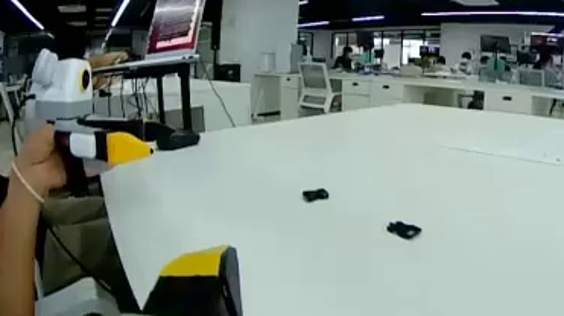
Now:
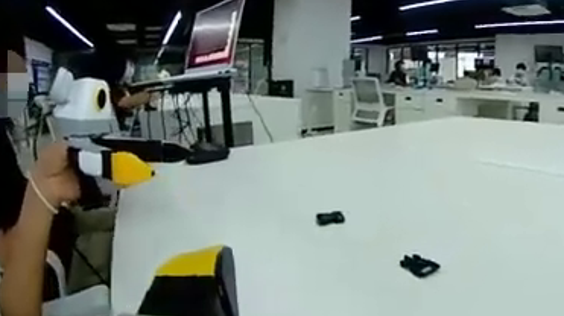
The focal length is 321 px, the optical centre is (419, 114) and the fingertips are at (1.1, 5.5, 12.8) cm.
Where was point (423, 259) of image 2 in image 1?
[410, 226]
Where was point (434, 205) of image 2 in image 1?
[406, 184]
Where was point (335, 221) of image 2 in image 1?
[320, 197]
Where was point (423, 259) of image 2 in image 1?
[410, 226]
